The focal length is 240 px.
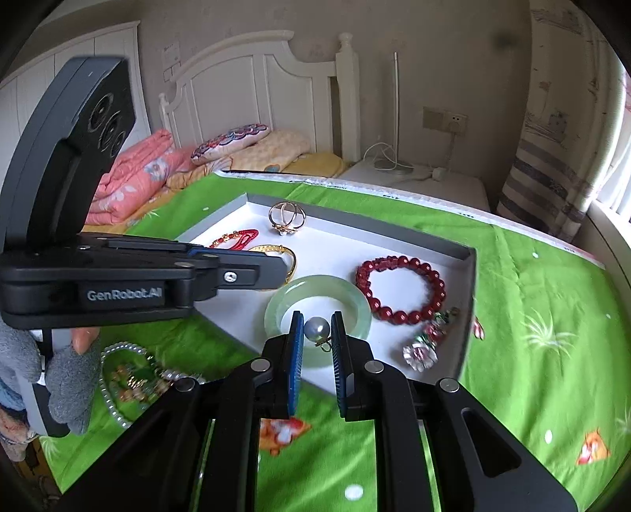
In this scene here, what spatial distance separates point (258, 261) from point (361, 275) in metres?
0.106

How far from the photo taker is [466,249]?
0.198m

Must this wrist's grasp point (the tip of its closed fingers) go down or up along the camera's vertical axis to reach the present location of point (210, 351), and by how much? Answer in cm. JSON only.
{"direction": "down", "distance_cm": 3.5}

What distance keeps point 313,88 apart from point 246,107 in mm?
413

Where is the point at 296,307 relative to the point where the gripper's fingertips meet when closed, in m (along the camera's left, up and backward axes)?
(0.019, -0.002, -0.068)

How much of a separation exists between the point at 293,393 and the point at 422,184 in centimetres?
79.6

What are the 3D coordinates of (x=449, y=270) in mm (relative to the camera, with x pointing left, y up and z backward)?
(-127, -10, -211)

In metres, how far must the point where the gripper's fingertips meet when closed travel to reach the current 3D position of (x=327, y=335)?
0.013

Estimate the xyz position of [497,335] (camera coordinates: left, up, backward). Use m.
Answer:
(-0.149, -0.062, -0.154)

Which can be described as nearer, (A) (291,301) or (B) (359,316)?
(B) (359,316)

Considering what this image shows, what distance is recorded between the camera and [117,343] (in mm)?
166

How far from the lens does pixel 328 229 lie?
27.5 centimetres

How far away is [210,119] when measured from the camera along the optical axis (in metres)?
1.207

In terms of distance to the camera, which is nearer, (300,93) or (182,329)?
(182,329)

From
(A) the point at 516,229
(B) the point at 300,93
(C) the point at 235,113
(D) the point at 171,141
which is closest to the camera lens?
(A) the point at 516,229

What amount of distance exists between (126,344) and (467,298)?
0.987ft

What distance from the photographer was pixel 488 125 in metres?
0.633

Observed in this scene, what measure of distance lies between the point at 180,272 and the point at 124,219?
3.606 feet

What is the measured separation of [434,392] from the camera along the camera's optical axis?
6.0cm

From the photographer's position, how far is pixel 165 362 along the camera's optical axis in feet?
0.524

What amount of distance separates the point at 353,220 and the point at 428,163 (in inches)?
31.95

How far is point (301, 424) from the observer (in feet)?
0.416

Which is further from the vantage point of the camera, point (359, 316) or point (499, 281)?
point (499, 281)

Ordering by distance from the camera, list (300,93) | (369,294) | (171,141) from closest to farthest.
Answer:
(369,294) < (300,93) < (171,141)

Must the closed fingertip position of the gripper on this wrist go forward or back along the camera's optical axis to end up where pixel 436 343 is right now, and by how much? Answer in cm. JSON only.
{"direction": "forward", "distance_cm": 2.3}

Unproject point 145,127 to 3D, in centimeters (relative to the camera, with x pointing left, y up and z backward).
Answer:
(157.6, 122.6, -156.1)

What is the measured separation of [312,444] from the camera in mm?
116
